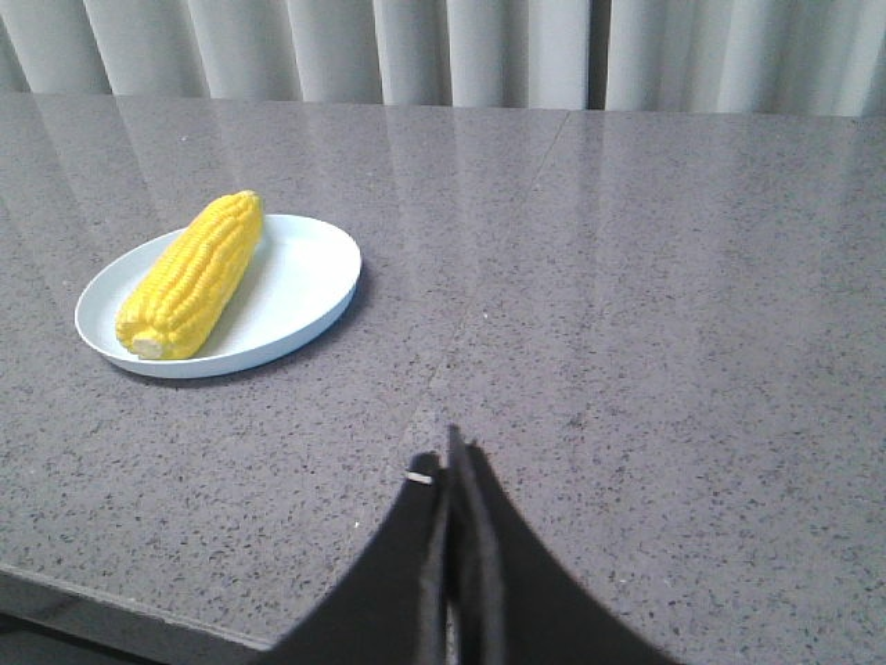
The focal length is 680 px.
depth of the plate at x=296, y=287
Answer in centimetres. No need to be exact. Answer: 48
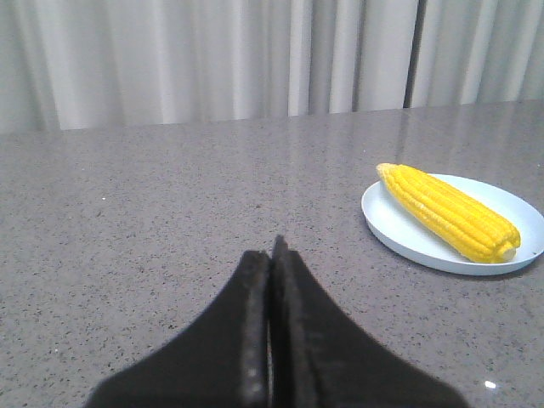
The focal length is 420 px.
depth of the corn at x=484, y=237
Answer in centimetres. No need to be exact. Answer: 37
